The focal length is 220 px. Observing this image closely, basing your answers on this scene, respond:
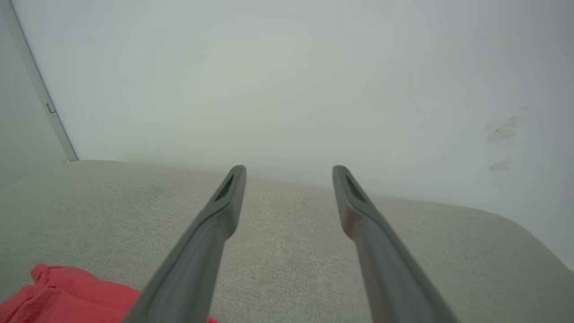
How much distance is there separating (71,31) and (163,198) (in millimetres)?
660

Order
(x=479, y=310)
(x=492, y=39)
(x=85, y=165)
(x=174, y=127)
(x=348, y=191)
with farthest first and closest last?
1. (x=174, y=127)
2. (x=85, y=165)
3. (x=492, y=39)
4. (x=479, y=310)
5. (x=348, y=191)

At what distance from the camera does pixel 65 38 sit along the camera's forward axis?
64.6 centimetres

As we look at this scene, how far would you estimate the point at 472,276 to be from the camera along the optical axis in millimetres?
272

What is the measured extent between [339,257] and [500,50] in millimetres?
528

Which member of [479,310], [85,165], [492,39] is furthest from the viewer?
[85,165]

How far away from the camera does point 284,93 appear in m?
0.565

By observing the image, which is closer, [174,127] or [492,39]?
[492,39]

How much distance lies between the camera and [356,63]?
0.499 metres

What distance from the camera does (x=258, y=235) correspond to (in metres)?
0.333

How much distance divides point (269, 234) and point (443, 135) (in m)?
0.476

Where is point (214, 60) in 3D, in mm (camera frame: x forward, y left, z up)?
(571, 185, 255)

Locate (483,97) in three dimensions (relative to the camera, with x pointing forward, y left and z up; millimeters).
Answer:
(469, -435, 136)

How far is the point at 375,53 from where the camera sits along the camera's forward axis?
48.3cm

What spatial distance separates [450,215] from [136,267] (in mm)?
505

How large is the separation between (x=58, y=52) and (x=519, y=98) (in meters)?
1.283

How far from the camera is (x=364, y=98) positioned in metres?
0.527

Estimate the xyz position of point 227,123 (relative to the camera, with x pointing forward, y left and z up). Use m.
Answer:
(0.640, 0.170, 0.102)

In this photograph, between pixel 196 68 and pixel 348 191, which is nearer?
pixel 348 191

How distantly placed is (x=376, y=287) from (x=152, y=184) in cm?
51.1

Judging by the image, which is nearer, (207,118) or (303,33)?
(303,33)

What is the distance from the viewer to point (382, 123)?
54.2cm

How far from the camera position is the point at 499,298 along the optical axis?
0.800 ft
